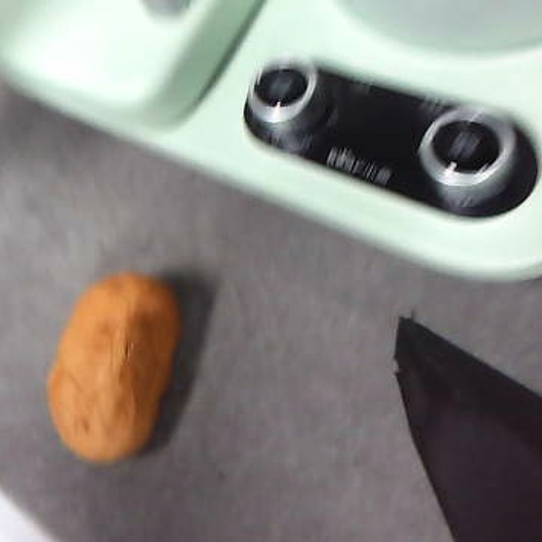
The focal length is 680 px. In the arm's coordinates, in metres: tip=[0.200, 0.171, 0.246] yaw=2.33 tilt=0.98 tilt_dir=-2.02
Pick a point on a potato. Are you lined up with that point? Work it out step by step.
Potato: at (114, 358)
Going straight down, the gripper lands at: (420, 481)
Offset right in the image ≈ -0.122 m
Offset up in the image ≈ 0.053 m
Image right, in the arm's axes = (cos(yaw), sin(yaw)) = (cos(2.33), sin(2.33)) = (-0.688, 0.725)
Image up, in the arm's axes = (-sin(yaw), cos(yaw)) = (-0.725, -0.688)
Move = offset right × image right + offset up × image up = -0.122 × (-0.688, 0.725) + 0.053 × (-0.725, -0.688) = (0.046, -0.125) m
Target = tip + move = (0.200, 0.171) + (0.046, -0.125) = (0.246, 0.046) m
Length of the move = √(0.046² + (-0.125)²) = 0.133 m
Lined up (within 0.02 m)? 0.133 ≥ 0.02, so no
